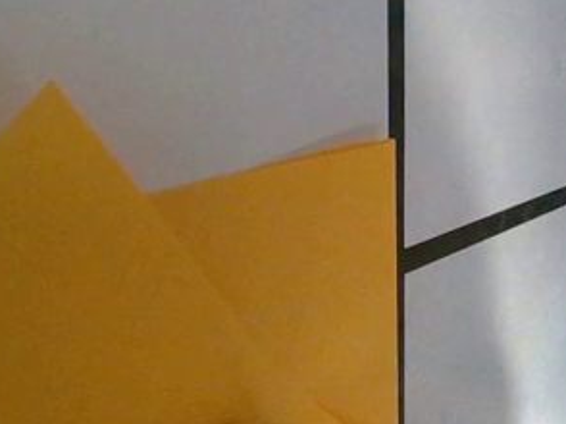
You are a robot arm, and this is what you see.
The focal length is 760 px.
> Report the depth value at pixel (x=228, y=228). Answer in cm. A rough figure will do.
9 cm
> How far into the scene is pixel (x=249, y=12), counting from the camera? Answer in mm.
86 mm
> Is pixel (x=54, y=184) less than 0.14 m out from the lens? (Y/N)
Y
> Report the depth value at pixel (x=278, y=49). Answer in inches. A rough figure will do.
4 in
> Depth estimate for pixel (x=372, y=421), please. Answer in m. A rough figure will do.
0.11 m
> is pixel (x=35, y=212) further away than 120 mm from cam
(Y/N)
N
